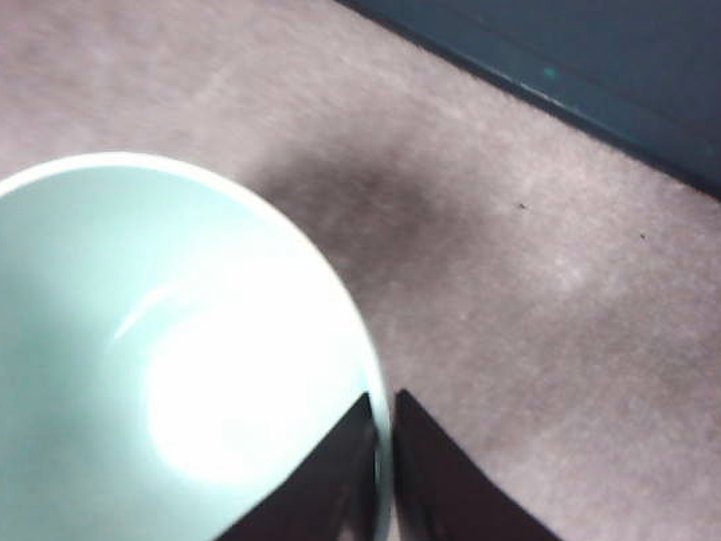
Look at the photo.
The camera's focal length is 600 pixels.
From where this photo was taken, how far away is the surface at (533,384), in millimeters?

~172 mm

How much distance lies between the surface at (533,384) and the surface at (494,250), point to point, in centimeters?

~4.0 cm

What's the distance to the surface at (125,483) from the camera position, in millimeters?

~167 mm

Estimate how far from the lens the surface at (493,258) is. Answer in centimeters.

~17.9 cm

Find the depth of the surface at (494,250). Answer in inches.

~7.0 in

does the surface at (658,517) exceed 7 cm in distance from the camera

yes

